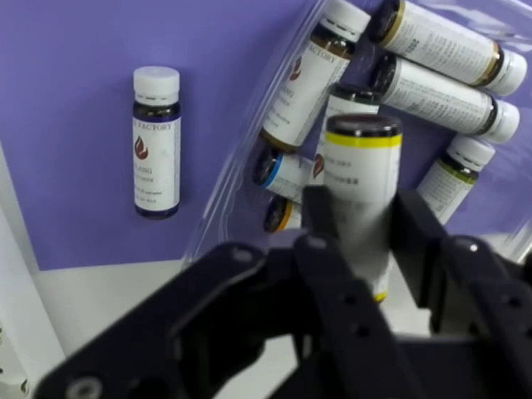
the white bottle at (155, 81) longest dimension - 0.08 m
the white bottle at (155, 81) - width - 0.02 m
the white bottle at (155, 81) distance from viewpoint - 0.25 m
